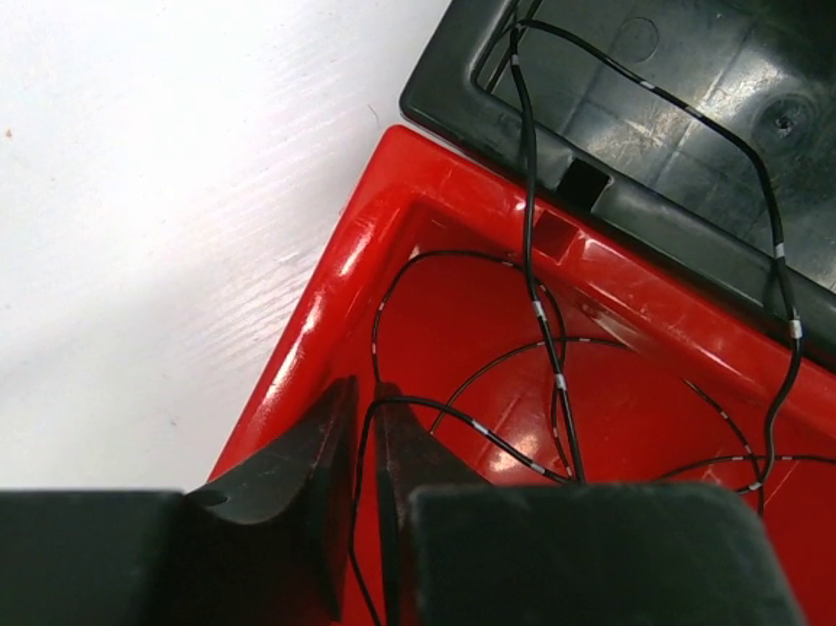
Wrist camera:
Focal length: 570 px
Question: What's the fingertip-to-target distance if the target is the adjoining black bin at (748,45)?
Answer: Looks like 13.9 centimetres.

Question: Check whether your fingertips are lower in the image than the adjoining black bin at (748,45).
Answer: Yes.

